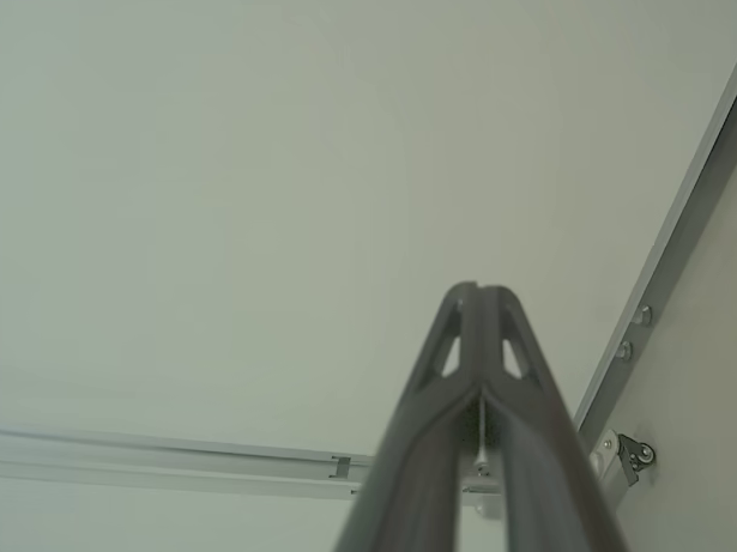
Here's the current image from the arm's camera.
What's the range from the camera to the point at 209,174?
It's 32.1 inches away.
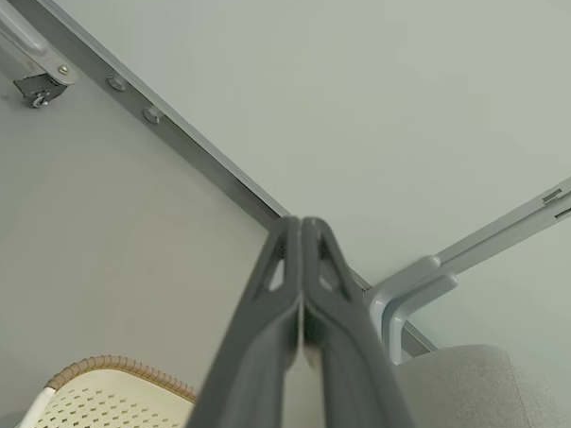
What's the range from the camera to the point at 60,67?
It's 26.8 inches away.
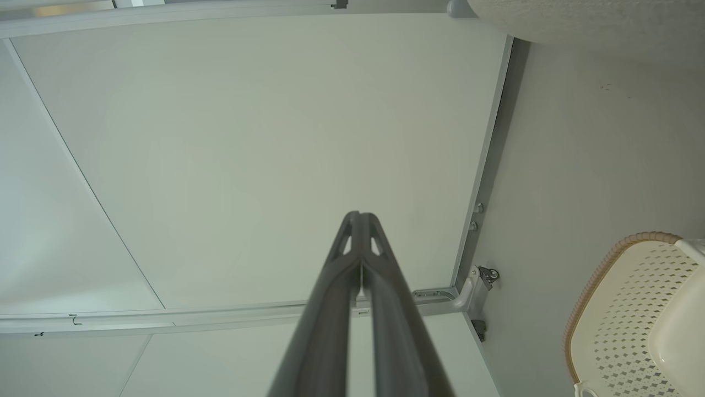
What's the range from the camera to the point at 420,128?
It's 29.6 inches away.
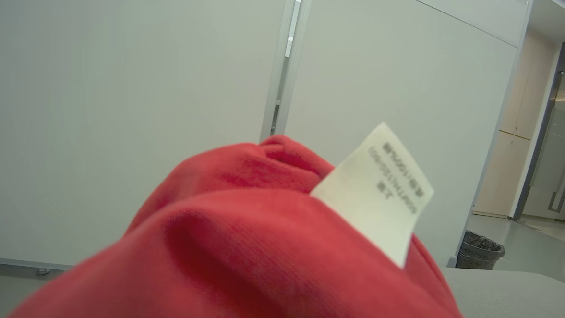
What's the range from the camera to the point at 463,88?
It's 38.2 inches away.
